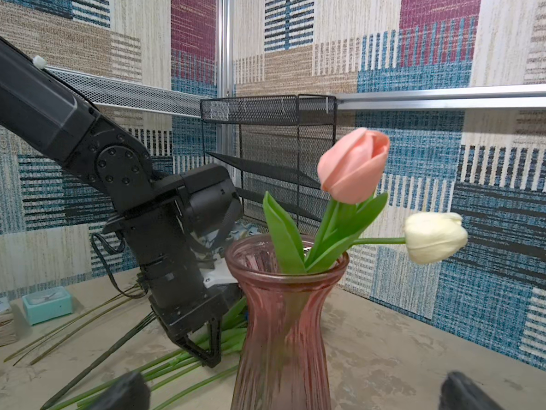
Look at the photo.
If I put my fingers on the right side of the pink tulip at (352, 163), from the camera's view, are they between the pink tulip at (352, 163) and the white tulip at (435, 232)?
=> Yes.
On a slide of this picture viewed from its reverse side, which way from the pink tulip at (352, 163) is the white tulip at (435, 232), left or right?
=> Left.
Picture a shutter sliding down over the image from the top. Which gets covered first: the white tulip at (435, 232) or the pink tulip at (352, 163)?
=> The pink tulip.
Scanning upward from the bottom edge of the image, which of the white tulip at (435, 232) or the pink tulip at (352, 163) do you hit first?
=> The white tulip.
